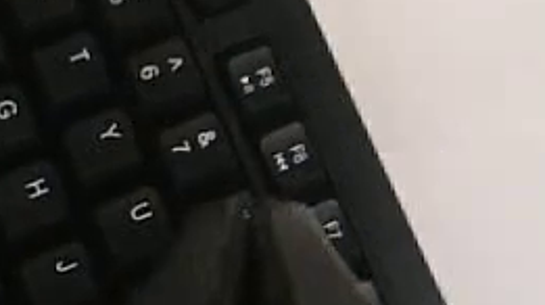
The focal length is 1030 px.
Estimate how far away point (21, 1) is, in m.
0.232
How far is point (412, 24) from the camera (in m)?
0.263
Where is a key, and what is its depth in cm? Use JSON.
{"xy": [26, 199], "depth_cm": 22.3}
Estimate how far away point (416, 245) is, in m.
0.230
